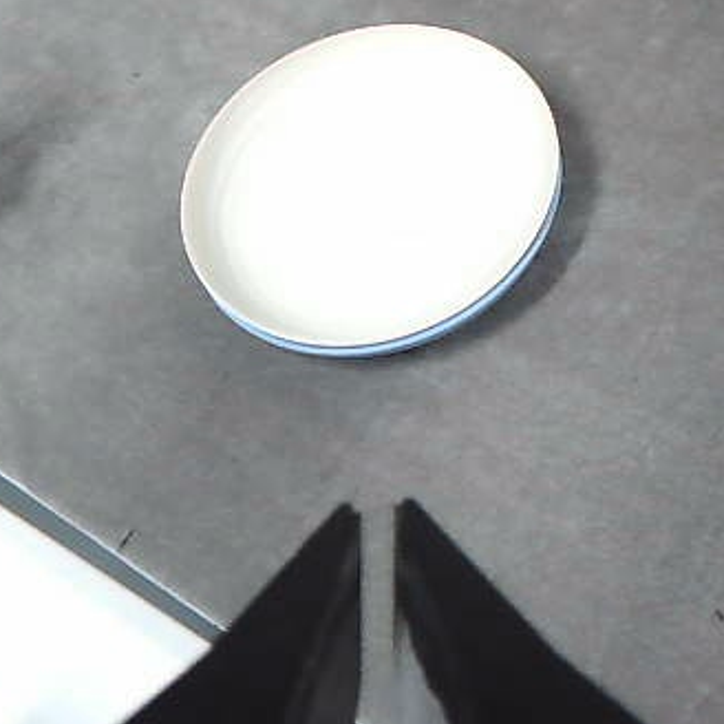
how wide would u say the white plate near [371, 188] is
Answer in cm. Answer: Something like 19.9 centimetres.
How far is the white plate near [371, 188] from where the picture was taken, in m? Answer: About 0.536 metres.
